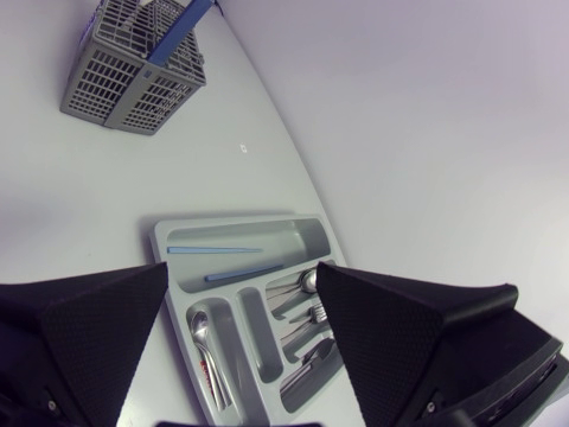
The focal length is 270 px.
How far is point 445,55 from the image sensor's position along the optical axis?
1.719ft

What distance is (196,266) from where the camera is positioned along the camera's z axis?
12.44 inches

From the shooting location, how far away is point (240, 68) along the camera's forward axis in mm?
702

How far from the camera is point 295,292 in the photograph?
458mm

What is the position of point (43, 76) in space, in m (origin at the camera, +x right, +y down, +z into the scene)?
(-0.298, -0.173, 0.202)

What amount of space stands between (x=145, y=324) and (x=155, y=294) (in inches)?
0.51

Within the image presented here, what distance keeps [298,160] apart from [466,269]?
549 millimetres

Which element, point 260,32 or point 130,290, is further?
point 260,32

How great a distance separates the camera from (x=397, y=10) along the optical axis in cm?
55.3

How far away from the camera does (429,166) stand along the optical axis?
60.3cm

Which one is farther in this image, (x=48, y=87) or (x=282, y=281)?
(x=282, y=281)

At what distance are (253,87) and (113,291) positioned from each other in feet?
2.477

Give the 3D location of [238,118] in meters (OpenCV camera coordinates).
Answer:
(-0.097, -0.210, 0.561)

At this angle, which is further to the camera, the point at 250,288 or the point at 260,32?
the point at 260,32

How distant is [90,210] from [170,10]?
1.026ft

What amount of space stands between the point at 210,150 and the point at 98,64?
0.254 meters

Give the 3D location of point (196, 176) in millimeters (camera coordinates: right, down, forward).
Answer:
(-129, -55, 380)

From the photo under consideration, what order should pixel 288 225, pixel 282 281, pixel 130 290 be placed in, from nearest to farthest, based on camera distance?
pixel 130 290 < pixel 282 281 < pixel 288 225

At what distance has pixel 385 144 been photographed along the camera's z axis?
2.128ft

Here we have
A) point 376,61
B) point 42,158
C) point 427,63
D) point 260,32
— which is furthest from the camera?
point 260,32

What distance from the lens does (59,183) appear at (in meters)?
0.202

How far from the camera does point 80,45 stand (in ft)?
0.797

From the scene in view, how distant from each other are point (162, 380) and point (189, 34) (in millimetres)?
425
